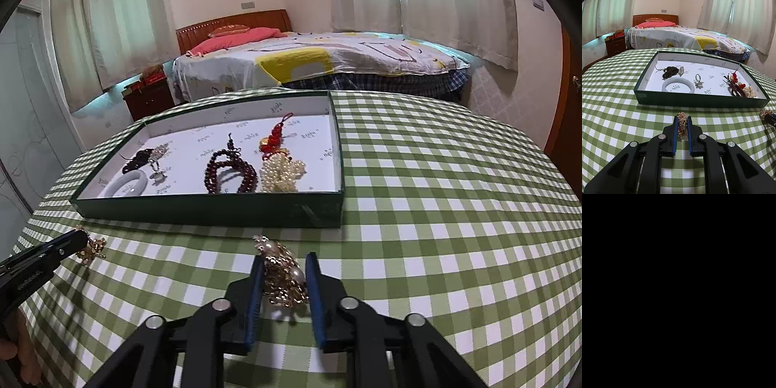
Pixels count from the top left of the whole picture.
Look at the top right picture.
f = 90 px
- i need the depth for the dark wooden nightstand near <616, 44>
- 1344 mm
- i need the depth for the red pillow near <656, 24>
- 1477 mm
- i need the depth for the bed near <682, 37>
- 509 mm
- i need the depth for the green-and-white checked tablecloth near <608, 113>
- 140 mm
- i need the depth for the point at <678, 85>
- 213 mm
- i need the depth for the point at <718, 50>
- 608 mm
